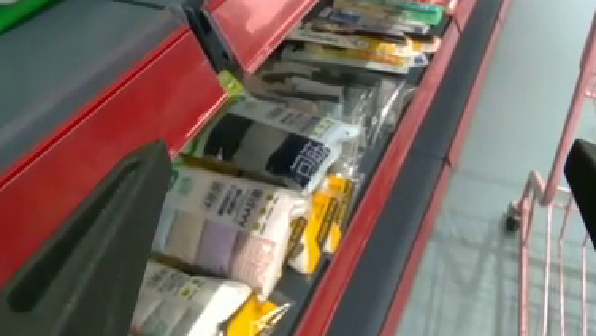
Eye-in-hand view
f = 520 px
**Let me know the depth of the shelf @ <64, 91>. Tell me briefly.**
Roughly 20.3 centimeters.

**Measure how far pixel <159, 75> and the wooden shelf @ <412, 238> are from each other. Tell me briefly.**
I don't see a wooden shelf.

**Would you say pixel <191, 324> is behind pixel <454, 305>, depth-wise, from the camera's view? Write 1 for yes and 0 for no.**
0

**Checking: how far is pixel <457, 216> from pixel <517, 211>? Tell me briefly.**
Roughly 14.8 centimeters.

